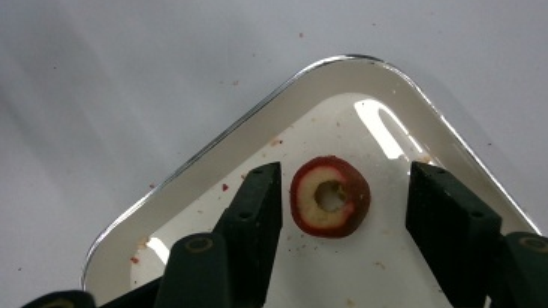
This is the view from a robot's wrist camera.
Prompt: The fruit slice less wide than 3 inches? Answer in JSON.
Response: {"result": true}

Prompt: depth from camera for the fruit slice
I need it in inches. Answer in JSON.
Response: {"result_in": 4.4}

